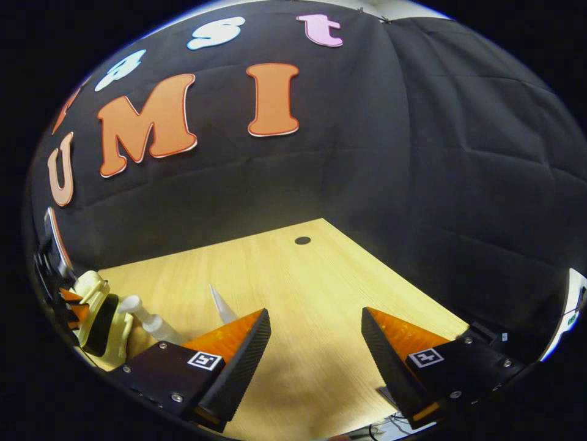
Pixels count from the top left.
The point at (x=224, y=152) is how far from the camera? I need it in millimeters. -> 543 millimeters
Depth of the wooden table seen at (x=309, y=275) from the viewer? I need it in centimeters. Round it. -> 47 centimeters
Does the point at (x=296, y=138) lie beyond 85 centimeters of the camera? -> No
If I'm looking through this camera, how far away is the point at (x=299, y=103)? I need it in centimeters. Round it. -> 54 centimeters
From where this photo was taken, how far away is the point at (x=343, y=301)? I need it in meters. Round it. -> 0.37 meters
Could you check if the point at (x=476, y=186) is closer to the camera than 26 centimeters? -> No
